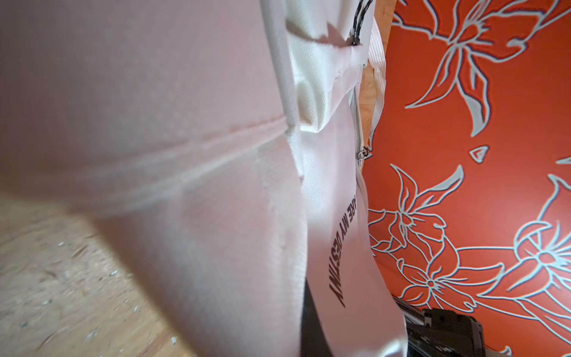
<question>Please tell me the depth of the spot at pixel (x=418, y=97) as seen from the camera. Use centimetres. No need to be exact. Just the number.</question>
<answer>54</answer>
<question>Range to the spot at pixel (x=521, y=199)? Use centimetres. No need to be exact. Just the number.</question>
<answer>48</answer>
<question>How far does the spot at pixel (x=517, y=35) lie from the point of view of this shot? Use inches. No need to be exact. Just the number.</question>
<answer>16</answer>
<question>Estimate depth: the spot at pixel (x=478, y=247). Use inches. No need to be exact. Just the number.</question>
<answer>22</answer>
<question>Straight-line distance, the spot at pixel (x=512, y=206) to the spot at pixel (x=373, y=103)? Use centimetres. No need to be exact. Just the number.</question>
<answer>42</answer>
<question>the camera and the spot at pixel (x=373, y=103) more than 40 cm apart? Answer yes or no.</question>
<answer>yes</answer>
